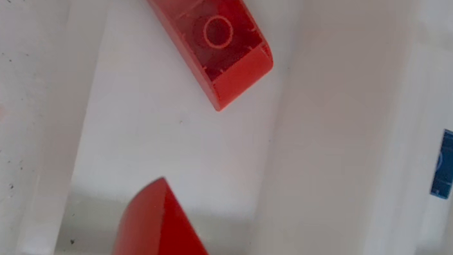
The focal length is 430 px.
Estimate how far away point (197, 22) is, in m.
0.184
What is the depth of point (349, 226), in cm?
15.4
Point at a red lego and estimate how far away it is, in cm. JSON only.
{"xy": [198, 5], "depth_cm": 18.3}
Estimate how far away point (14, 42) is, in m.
0.188
